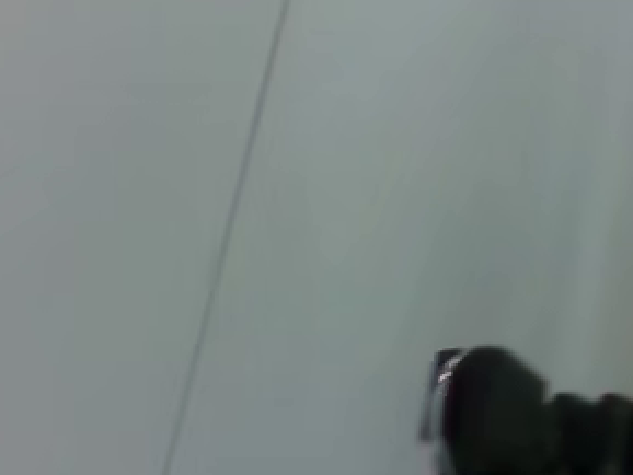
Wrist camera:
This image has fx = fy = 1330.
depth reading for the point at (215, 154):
27.1 inches
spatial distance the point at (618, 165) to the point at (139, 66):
28.5 inches
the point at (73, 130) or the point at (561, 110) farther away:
The point at (561, 110)
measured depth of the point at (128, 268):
25.4 inches
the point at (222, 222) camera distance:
27.8 inches
